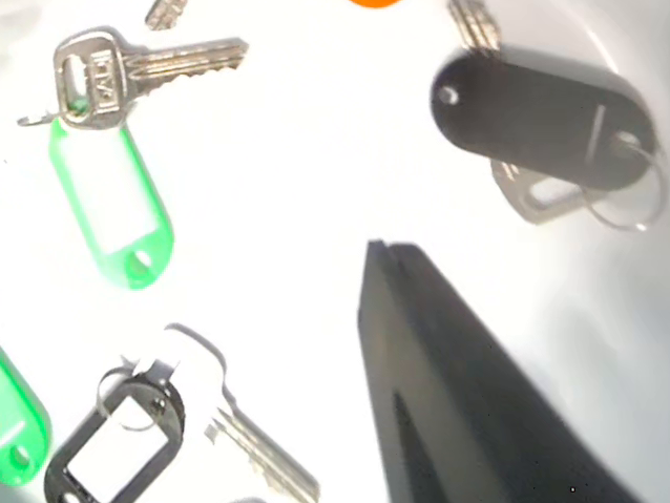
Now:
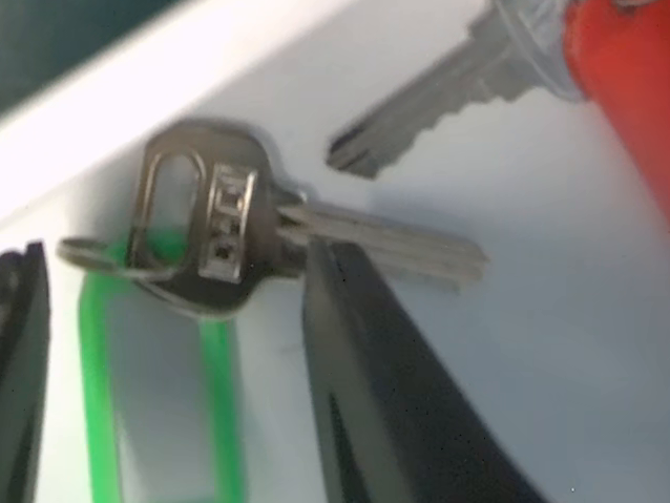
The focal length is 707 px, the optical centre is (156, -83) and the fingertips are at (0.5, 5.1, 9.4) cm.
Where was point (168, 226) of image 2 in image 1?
[76, 95]
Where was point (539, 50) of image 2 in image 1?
out of view
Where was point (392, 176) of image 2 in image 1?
[181, 22]
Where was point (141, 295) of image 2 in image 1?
[76, 138]
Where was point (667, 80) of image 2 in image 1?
out of view
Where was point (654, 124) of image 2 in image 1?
out of view
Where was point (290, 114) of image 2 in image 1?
[116, 15]
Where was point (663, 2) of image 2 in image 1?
out of view
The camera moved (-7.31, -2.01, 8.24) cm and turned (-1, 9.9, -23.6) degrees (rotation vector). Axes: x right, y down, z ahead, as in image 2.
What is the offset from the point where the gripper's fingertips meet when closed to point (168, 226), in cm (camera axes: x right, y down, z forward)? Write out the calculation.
In image 1: (76, 95)
Lens distortion: small
Without the rotation = (76, 95) rotated by (1, -9.9, 23.6) degrees = (-113, 16)
Shift in x = -113 - 168 = -281 px
Pixels from centre = -113 - 156 = -269 px
Depth = (focal length · move right - pixels from centre · move ahead) / shift = (707 · (-7.31) - (-269) · 8.24) / (-281) = (-5168.17 - (-2216.56)) / (-281) = -2951.61 / (-281) = 10.5 cm
Right of the camera ≈ 0.2 cm
Down from the camera ≈ 4.3 cm
Offset = (right, down, depth) - fingertips = (0.2, 4.3, 10.5) - (0.5, 5.1, 9.4) = (-0.3, -0.8, 1.1) cm
Between the fingers? maybe
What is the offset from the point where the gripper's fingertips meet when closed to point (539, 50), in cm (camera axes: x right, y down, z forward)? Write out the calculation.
In image 1: out of view, so can't triangulate
Estimated depth ≈ 11.1 cm
Right of the camera = (x - centre x) · depth / focal length = (539 - 156) · 11.1 / 707 = 6.0 cm
Down from the camera = (y - centre y) · depth / focal length = (50 - (-83)) · 11.1 / 707 = 2.1 cm
Offset = (right, down, depth) - fingertips = (6.0, 2.1, 11.1) - (0.5, 5.1, 9.4) = (5.5, -3.0, 1.7) cm
Between the fingers? no
